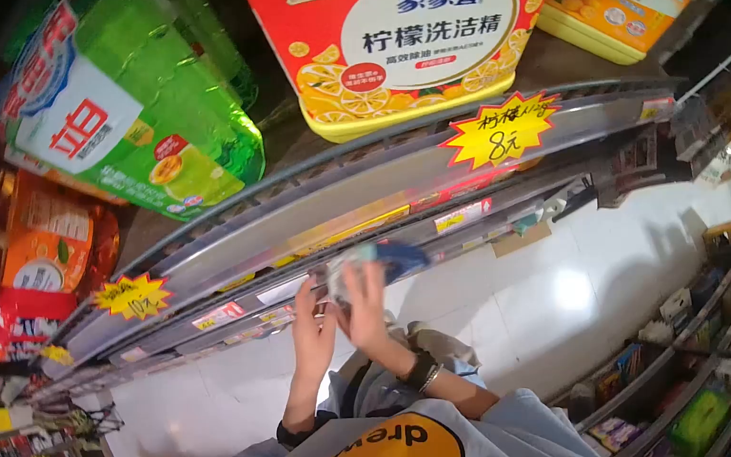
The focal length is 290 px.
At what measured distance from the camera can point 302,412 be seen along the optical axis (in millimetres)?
335

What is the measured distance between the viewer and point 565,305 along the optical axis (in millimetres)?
1314

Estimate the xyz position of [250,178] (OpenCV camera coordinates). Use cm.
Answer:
(-8.2, -3.7, 19.7)

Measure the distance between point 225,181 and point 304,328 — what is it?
0.830 ft

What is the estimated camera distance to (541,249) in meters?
1.37

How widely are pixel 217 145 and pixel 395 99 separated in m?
0.11

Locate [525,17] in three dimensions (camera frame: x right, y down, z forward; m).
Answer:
(0.077, -0.112, 0.105)

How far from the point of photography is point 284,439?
31.7 cm

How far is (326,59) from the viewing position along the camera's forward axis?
0.368ft

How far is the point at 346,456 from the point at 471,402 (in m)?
0.20

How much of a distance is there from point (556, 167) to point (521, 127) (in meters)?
0.28

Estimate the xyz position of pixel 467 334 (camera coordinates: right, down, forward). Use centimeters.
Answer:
(50.7, 52.8, 134.2)

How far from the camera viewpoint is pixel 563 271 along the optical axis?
4.374ft

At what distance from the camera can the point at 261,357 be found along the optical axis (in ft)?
4.72

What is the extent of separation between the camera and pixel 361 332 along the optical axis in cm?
40.1

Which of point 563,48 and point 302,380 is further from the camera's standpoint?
point 302,380

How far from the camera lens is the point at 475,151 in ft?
0.69

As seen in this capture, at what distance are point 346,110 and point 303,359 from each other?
0.32 meters

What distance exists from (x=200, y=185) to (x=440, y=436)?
0.31m
